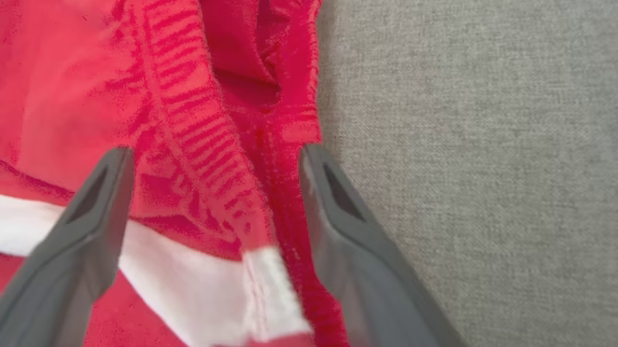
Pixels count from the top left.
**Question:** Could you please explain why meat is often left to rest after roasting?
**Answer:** Resting lets the juices settle back into the meat, so less is lost when it is carved.

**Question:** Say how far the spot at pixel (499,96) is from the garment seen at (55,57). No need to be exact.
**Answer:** roughly 154 mm

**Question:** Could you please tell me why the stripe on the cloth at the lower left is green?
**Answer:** The stripe there is actually white rather than green.

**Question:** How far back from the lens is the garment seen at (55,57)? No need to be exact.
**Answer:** roughly 154 mm

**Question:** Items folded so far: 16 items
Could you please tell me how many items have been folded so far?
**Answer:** 16 items.

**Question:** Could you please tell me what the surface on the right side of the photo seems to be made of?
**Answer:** It seems to be made of a woven fabric.

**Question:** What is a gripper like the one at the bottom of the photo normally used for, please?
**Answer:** Grasping and holding objects.

